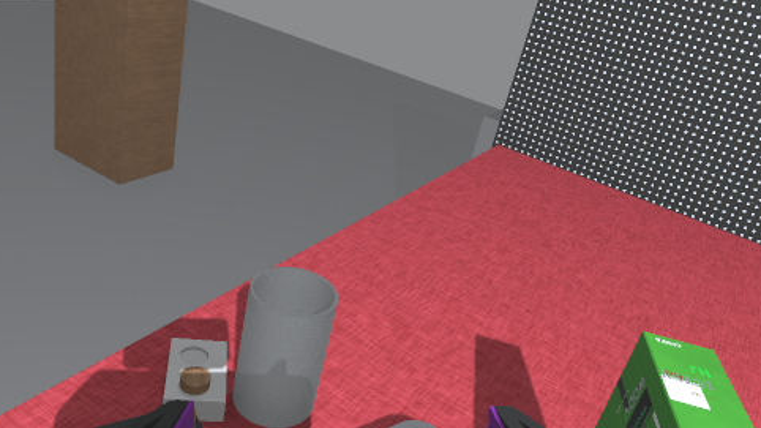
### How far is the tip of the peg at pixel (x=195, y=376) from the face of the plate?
9 mm

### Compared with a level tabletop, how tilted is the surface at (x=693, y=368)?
0°

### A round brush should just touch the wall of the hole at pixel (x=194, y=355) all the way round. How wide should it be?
25 mm

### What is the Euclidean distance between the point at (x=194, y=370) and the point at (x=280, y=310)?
87 mm

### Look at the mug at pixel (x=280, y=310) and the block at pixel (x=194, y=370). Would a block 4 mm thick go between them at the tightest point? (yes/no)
Yes

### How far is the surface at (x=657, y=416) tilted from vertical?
0°

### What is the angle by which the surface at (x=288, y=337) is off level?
90°

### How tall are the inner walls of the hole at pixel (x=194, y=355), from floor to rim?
3 mm

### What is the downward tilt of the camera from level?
25°

